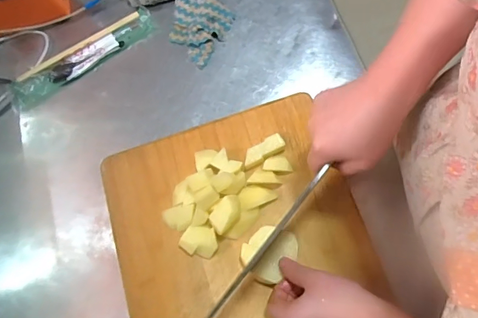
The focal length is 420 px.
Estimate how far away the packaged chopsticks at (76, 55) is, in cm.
62.1
